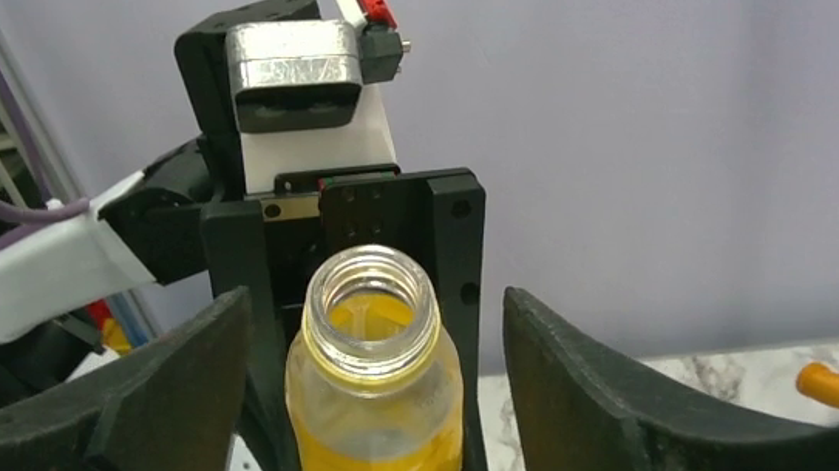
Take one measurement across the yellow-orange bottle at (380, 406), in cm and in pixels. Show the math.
Actual size: about 4.4 cm
Edge pixels: (294, 425), (460, 389)
Size in the image = sqrt((460 - 294)^2 + (425 - 389)^2) = 170 px
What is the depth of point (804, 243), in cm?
67.8
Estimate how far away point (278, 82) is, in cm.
18.7
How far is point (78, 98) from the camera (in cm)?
63.4
